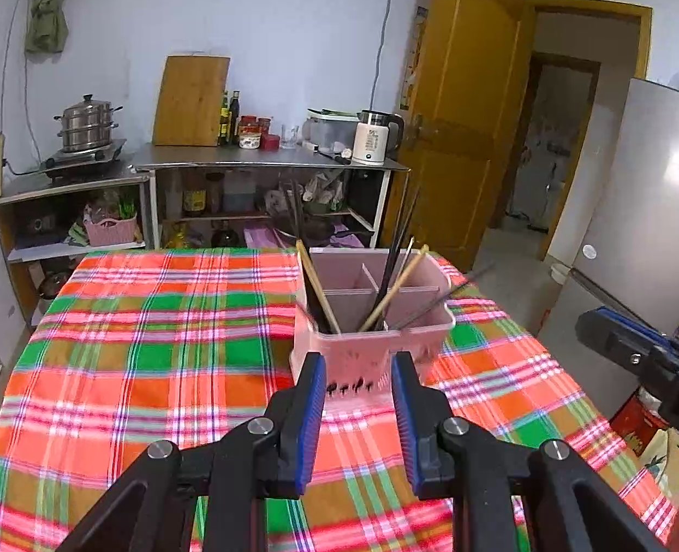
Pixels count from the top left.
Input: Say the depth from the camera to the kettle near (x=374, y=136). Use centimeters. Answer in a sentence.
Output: In this image, the depth of the kettle near (x=374, y=136) is roughly 134.1 cm.
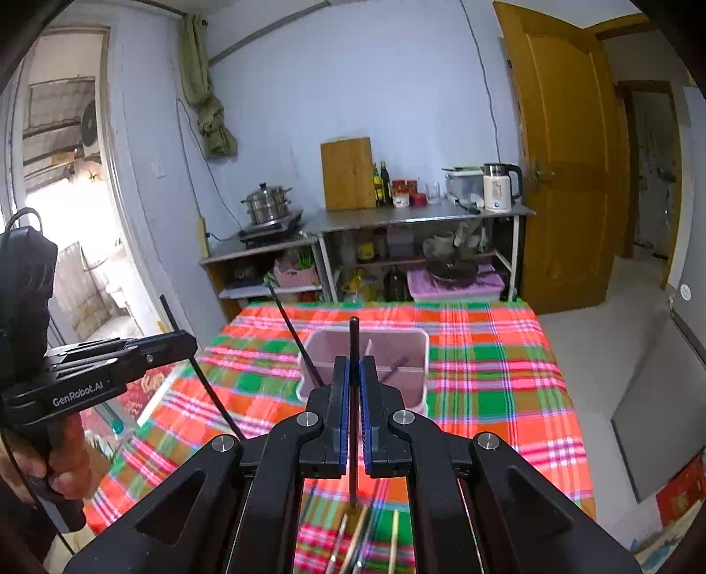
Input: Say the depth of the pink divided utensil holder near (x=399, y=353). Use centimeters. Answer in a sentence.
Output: In this image, the depth of the pink divided utensil holder near (x=399, y=353) is roughly 33.2 cm.
